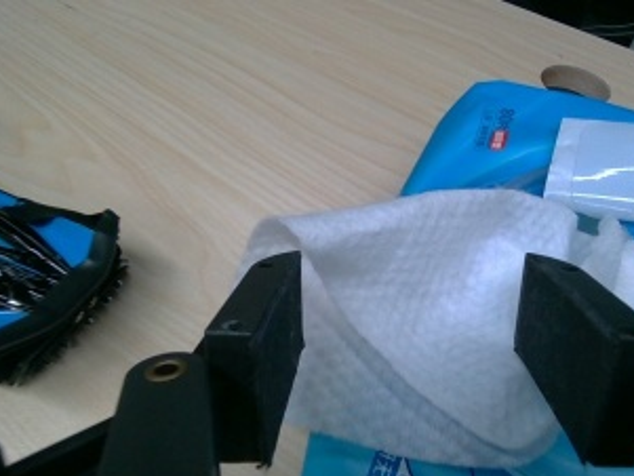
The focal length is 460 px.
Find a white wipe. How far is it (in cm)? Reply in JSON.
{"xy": [413, 384], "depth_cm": 9.9}
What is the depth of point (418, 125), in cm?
27.8
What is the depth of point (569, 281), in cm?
8.5
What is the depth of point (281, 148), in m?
0.256
